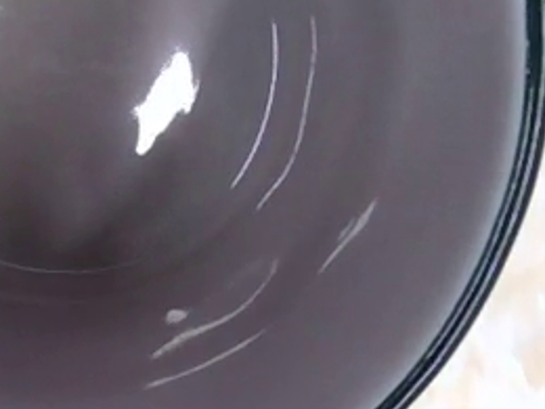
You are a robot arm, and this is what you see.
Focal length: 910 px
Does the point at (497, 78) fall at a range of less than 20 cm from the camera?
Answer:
yes
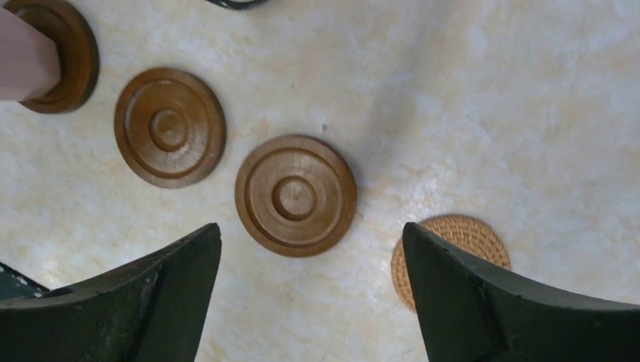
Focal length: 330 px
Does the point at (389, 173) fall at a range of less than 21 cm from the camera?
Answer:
no
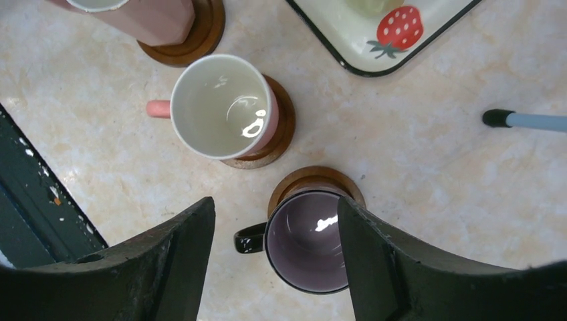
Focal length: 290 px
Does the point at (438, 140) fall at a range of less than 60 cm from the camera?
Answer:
yes
